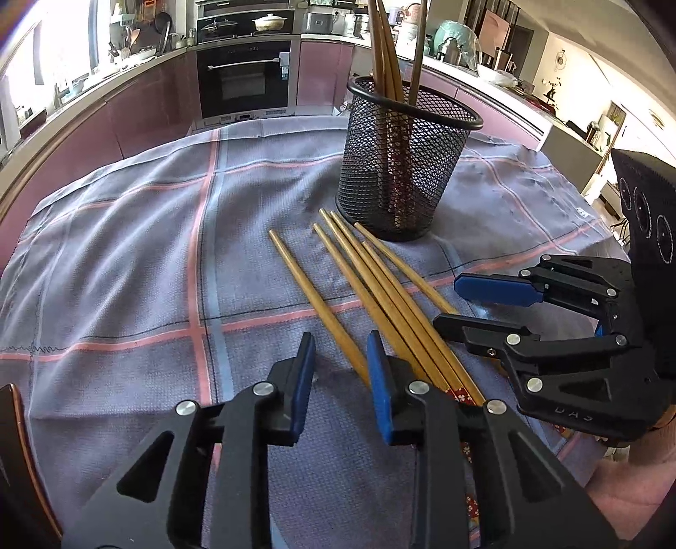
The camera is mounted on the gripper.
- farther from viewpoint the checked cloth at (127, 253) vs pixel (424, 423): the checked cloth at (127, 253)
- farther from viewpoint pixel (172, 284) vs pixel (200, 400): pixel (172, 284)
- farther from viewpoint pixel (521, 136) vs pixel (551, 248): pixel (521, 136)
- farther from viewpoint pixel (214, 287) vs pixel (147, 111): pixel (147, 111)
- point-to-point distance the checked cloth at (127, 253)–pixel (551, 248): 38cm
